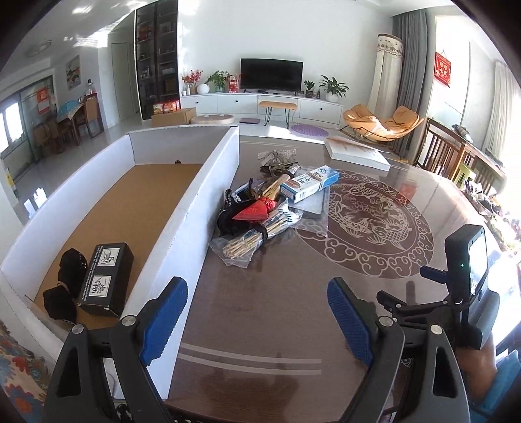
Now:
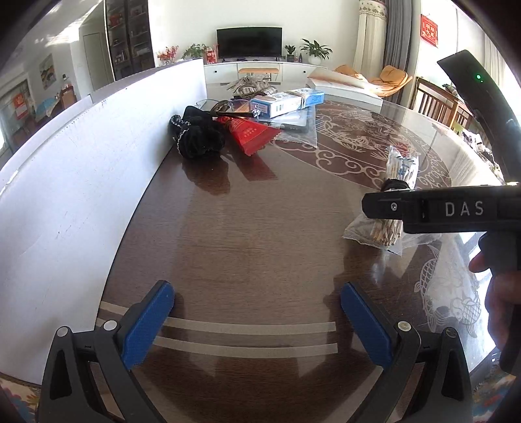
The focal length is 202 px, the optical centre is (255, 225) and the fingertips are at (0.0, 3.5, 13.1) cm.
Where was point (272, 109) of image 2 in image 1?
[296, 197]
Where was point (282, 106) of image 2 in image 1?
[304, 193]
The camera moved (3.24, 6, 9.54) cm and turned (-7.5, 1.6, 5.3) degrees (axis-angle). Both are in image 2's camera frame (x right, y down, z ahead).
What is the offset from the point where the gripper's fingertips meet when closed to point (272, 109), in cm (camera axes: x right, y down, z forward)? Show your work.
In image 1: (296, 197)
Lens distortion: too large to triangulate
Depth by eye ≈ 24.4 cm
Right of the camera ≈ 2.3 cm
Down from the camera ≈ -15.9 cm
From the fingertips = (right, down, depth) - fingertips = (2.3, -15.9, 24.4) - (0.0, 3.5, 13.1) = (2.3, -19.4, 11.3) cm
Would closing now pinch that exact spot? no
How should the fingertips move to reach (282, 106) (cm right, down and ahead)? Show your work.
In image 1: (304, 193)
Lens distortion: too large to triangulate
Depth by eye ≈ 25.2 cm
Right of the camera ≈ 3.8 cm
Down from the camera ≈ -17.1 cm
From the fingertips = (right, down, depth) - fingertips = (3.8, -17.1, 25.2) - (0.0, 3.5, 13.1) = (3.8, -20.6, 12.1) cm
Would closing now pinch that exact spot? no
